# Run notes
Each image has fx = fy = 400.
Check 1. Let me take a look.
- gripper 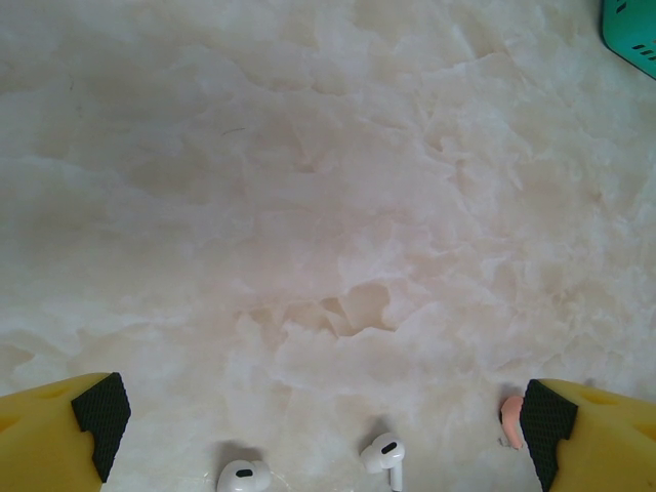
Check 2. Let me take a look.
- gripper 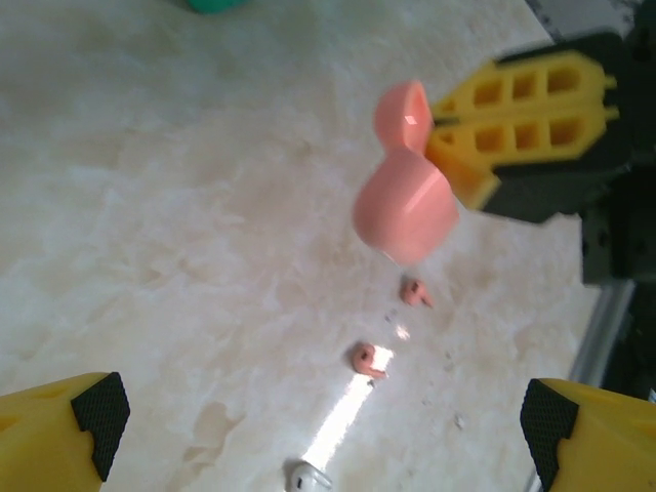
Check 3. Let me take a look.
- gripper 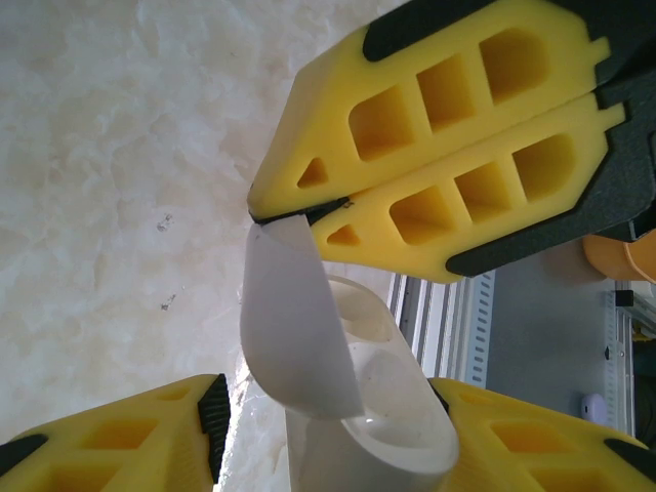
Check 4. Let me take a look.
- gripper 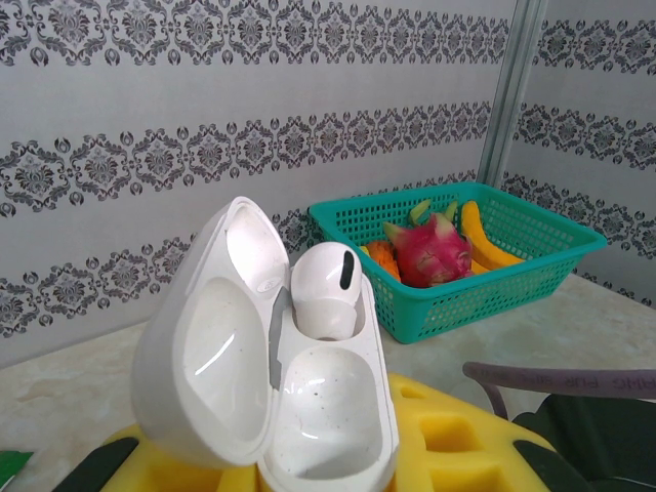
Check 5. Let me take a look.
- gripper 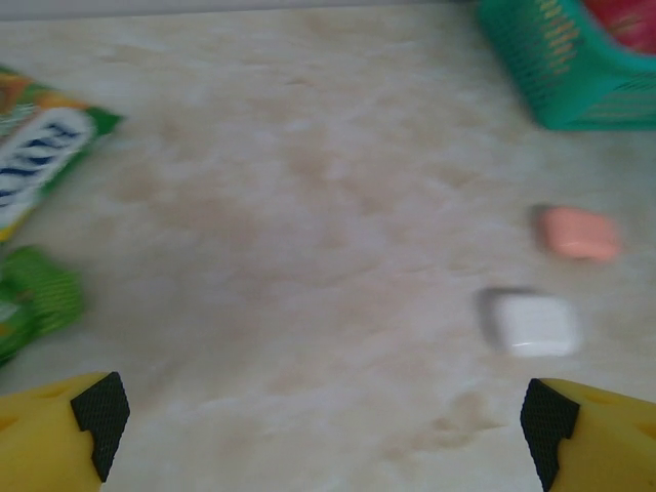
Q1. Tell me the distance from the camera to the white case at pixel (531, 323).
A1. 286 mm

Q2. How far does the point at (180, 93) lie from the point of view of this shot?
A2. 344 mm

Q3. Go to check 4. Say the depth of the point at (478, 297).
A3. 491 mm

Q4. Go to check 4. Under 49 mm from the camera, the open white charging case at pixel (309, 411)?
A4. No

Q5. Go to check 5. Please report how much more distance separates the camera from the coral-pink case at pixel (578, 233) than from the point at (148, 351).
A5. 77 mm

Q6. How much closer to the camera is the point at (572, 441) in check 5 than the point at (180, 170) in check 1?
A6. 104 mm

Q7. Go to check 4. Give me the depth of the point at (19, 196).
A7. 389 mm

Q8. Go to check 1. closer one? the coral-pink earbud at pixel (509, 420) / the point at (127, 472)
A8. The point at (127, 472)

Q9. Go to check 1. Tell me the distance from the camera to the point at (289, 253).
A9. 197 mm

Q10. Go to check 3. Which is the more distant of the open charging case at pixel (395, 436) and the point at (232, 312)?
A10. The point at (232, 312)

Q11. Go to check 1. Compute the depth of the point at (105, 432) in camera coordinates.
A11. 90 mm

